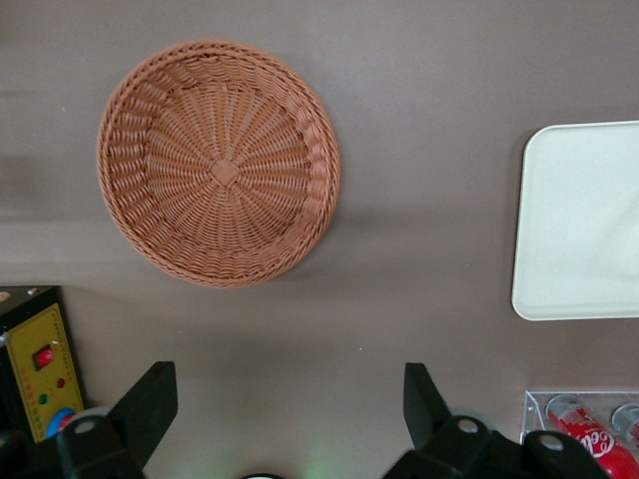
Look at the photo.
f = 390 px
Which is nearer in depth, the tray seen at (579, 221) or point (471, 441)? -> Point (471, 441).
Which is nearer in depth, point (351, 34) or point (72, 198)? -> Point (351, 34).
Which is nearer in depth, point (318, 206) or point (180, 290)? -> Point (318, 206).
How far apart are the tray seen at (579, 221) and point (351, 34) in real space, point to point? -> 38 centimetres.
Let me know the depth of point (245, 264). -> 52 centimetres.
